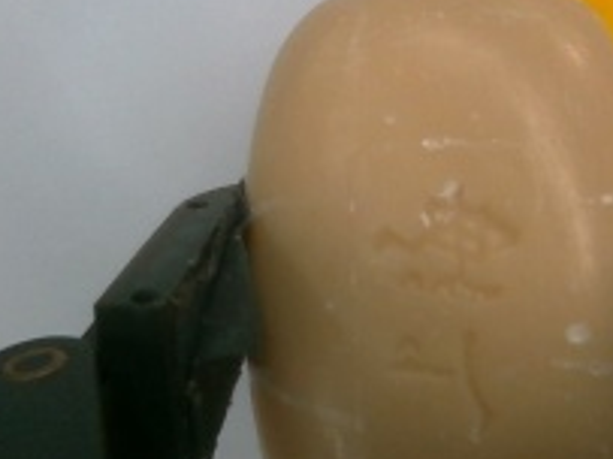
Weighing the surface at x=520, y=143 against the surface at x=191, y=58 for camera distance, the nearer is the surface at x=520, y=143.
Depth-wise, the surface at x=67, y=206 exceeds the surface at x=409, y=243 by 4.3 inches.
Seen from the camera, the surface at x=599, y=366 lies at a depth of 2.8 inches.
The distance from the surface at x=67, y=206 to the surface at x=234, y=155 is 1.8 inches.
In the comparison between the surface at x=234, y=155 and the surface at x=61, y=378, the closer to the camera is the surface at x=61, y=378.
